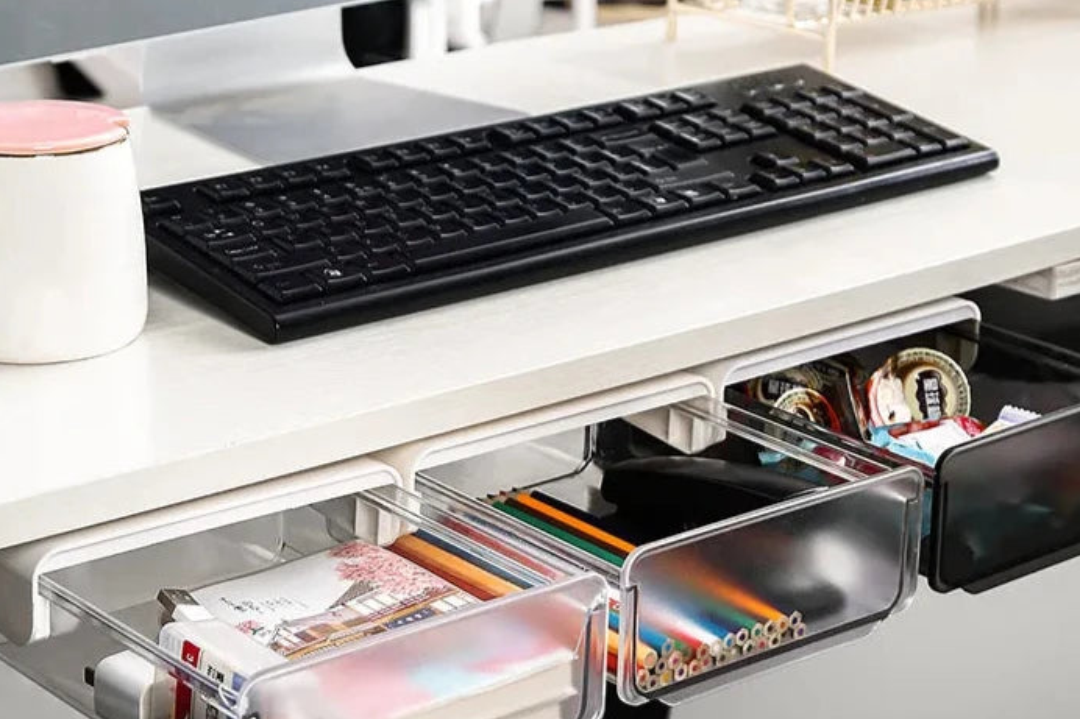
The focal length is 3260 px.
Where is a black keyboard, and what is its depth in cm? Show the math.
Position in the image: (537, 198)
Endpoints: (150, 261), (987, 148)
Size in pixels = sqrt((987 - 150)^2 + (261 - 148)^2) = 845 px
Physical size ≈ 39.5 cm
Distance = focal length * physical size / size in pixels = 3260 * 39.5 / 845 = 152.4 cm
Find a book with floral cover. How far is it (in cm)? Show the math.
Position in the image: (328, 598)
Endpoints: (200, 604), (468, 595)
Size in pixels = sqrt((468 - 200)^2 + (604 - 595)^2) = 268 px
Physical size ≈ 11.2 cm
Distance = focal length * physical size / size in pixels = 3260 * 11.2 / 268 = 136.2 cm
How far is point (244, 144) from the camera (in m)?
1.682
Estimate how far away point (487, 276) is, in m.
1.448
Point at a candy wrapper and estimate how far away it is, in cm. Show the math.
Position in the image: (926, 437)
Endpoints: (873, 443), (980, 431)
Size in pixels = sqrt((980 - 873)^2 + (443 - 431)^2) = 108 px
Physical size ≈ 5.1 cm
Distance = focal length * physical size / size in pixels = 3260 * 5.1 / 108 = 153.9 cm
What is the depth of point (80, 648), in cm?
133.2
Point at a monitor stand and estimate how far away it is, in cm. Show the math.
Position in the image: (278, 89)
Endpoints: (81, 64), (518, 114)
Size in pixels = sqrt((518 - 81)^2 + (114 - 64)^2) = 440 px
Physical size ≈ 23.5 cm
Distance = focal length * physical size / size in pixels = 3260 * 23.5 / 440 = 174.1 cm
